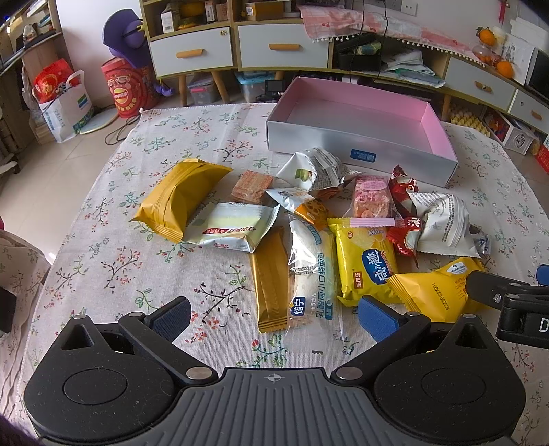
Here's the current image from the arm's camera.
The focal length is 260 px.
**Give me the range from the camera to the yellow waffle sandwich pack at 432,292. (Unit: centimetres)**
16.5 centimeters

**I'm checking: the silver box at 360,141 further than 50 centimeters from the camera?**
nope

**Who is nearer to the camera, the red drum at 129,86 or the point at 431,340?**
the point at 431,340

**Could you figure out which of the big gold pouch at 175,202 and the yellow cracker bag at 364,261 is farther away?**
the big gold pouch

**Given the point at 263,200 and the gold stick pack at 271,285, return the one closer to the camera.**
the gold stick pack at 271,285

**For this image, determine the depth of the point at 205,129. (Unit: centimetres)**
37.5 centimeters

